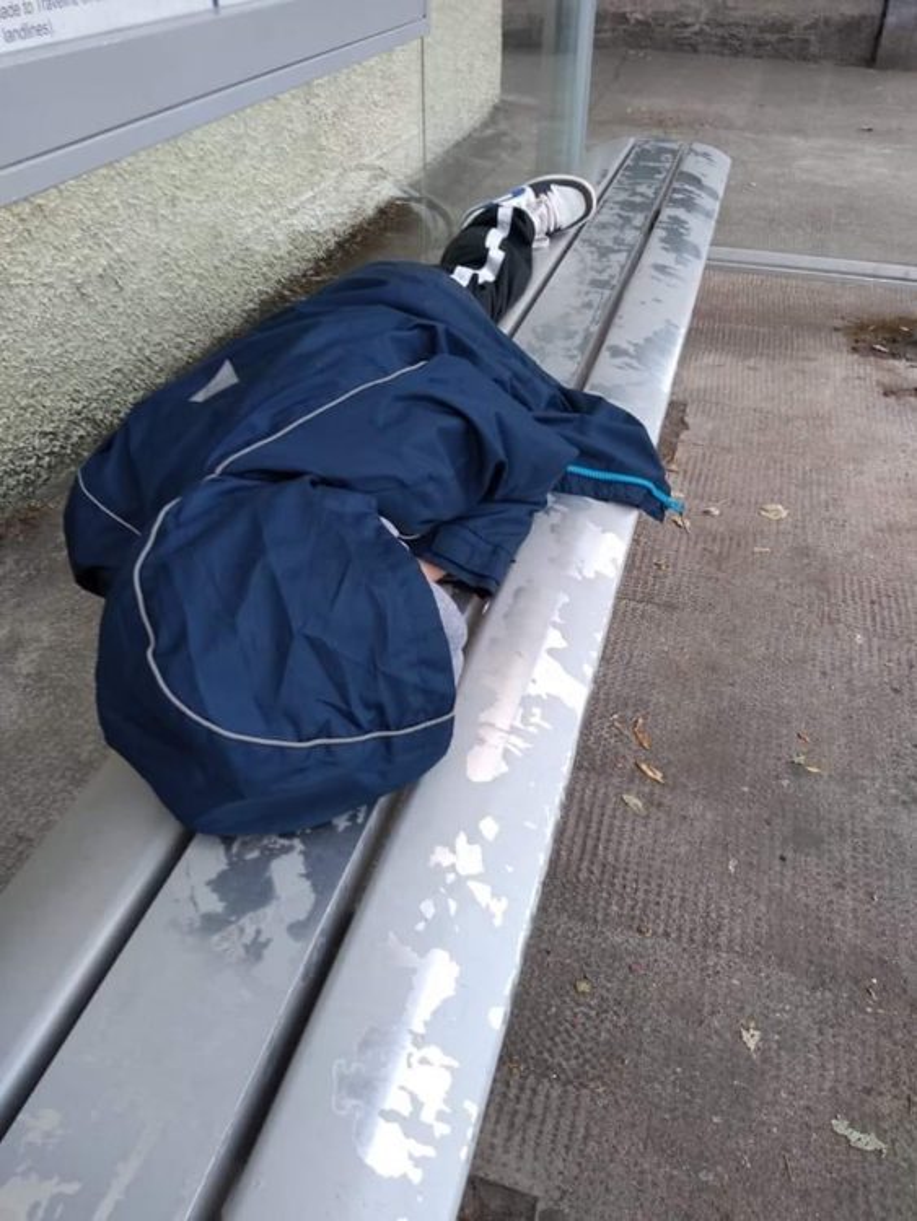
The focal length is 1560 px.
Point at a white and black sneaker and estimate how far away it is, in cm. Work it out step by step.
Position in the image: (546, 204)
Edge pixels: (465, 214), (595, 199)
Apparent size = sqrt((595 - 465)^2 + (214 - 199)^2) = 131 px
Physical size: about 19.4 cm
Distance = focal length * physical size / apparent size = 1560 * 19.4 / 131 = 231.0 cm
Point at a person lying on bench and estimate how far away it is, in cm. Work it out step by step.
Position in the image: (334, 528)
Edge pixels: (149, 782), (588, 186)
Apparent size = sqrt((588 - 149)^2 + (782 - 186)^2) = 740 px
Physical size: about 63.4 cm
Distance = focal length * physical size / apparent size = 1560 * 63.4 / 740 = 133.7 cm
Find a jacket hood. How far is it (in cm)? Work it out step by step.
Position in the image: (274, 656)
Edge pixels: (163, 510), (375, 796)
Apparent size = sqrt((375 - 163)^2 + (796 - 510)^2) = 356 px
Physical size: about 27.7 cm
Distance = focal length * physical size / apparent size = 1560 * 27.7 / 356 = 121.4 cm
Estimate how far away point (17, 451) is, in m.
2.273
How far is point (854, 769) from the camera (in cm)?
188.2
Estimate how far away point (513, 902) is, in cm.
119.5
